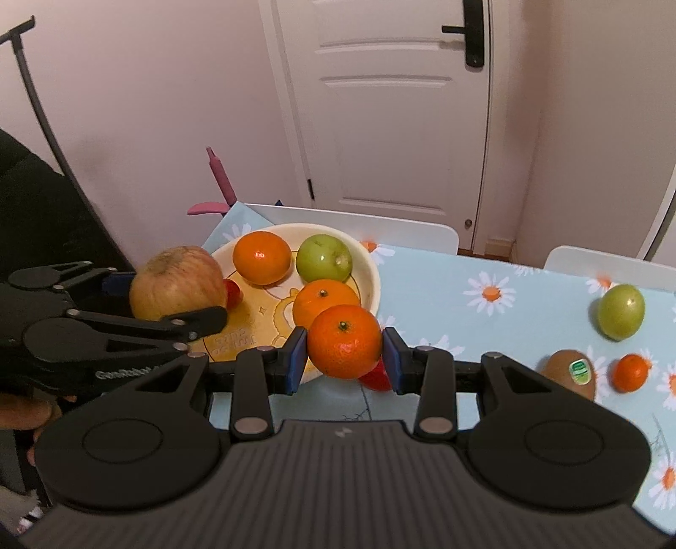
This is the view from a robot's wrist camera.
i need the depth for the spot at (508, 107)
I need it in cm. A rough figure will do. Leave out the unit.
89
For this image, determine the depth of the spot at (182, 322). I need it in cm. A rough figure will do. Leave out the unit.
16
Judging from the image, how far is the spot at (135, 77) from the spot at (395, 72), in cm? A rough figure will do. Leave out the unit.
83
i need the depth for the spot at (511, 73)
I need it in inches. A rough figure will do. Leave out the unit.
31
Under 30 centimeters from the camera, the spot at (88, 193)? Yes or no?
no
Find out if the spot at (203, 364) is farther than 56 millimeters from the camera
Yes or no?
yes
